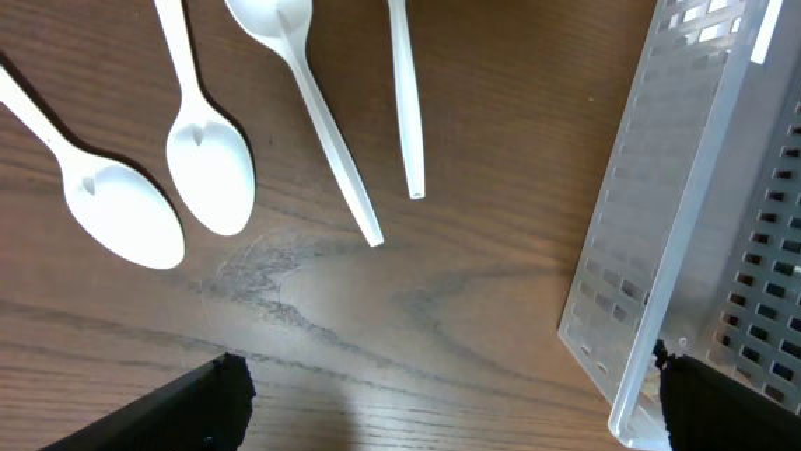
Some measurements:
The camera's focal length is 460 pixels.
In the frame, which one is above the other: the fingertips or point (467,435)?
the fingertips
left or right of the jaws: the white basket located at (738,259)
right
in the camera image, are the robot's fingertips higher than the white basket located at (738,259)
no
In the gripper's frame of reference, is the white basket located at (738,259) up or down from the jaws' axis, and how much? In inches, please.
down: 3.1
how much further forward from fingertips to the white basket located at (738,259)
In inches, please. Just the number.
7.0
